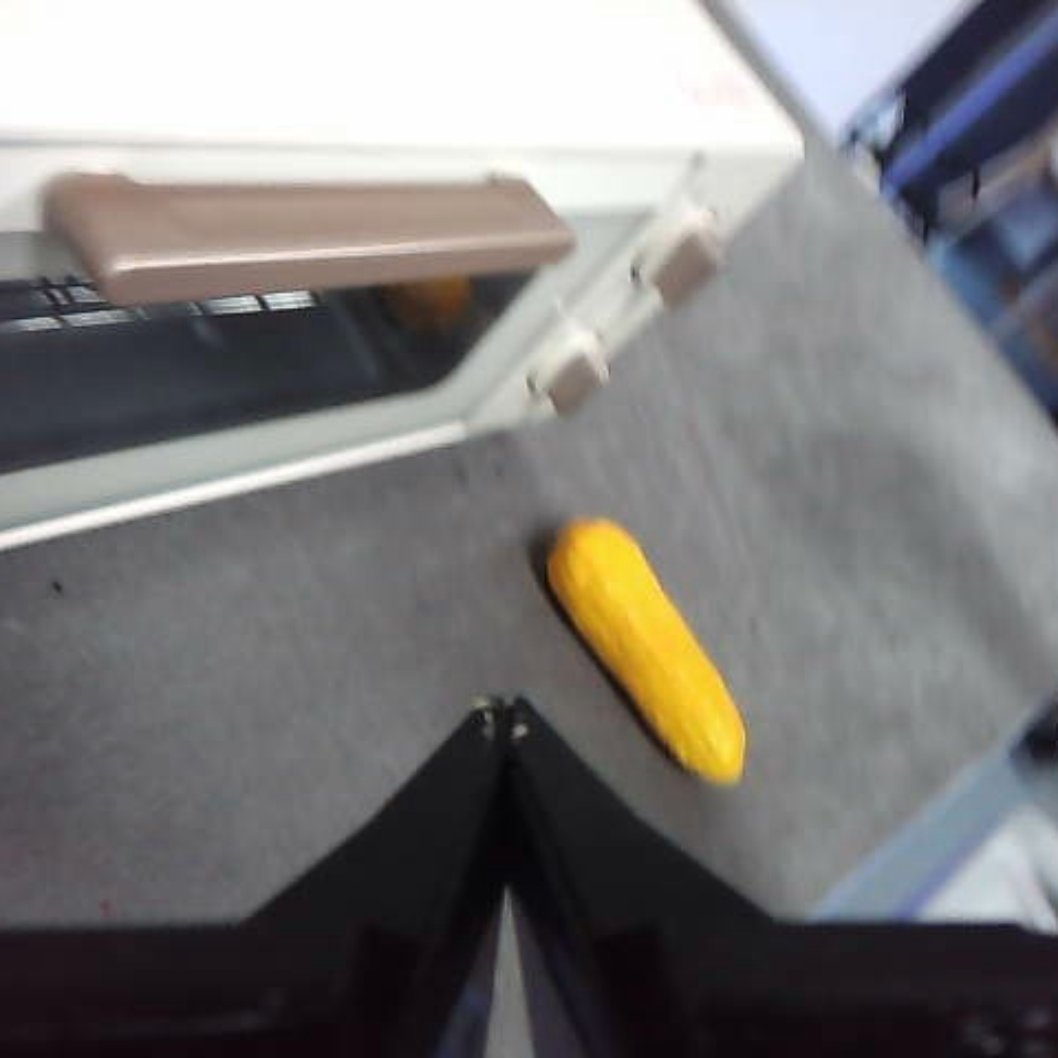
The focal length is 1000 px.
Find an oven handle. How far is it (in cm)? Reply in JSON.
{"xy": [311, 230], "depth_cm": 22.1}
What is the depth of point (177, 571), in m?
0.381
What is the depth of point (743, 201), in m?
0.384
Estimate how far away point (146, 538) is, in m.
0.382
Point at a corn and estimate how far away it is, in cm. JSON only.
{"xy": [649, 651], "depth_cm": 44.6}
